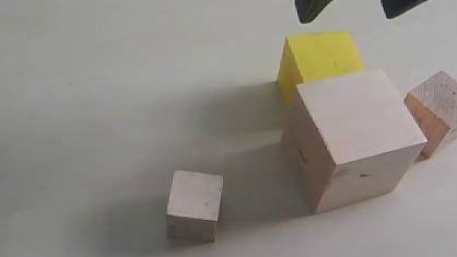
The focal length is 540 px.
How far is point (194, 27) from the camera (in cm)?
55.6
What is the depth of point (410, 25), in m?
0.601
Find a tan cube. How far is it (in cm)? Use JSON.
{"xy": [352, 140], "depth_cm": 40.3}
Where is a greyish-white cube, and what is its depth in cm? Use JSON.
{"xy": [197, 191], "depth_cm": 40.8}
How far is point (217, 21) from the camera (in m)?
0.566
